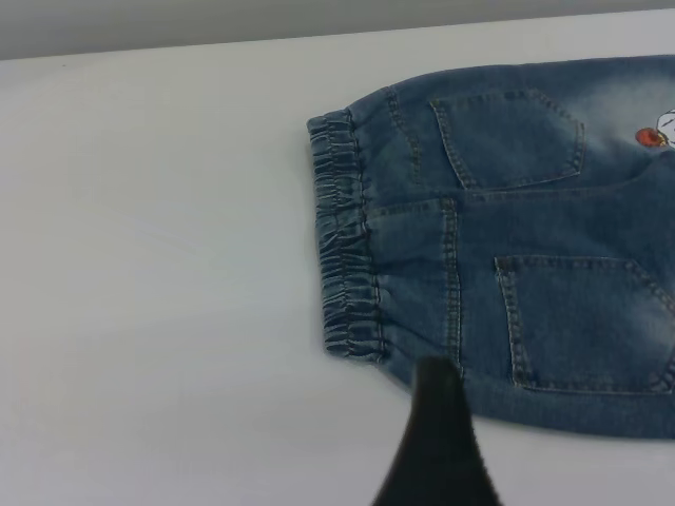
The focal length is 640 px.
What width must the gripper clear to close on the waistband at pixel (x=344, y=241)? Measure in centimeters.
about 4.2 centimeters
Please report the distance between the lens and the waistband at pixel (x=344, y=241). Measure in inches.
about 20.5 inches
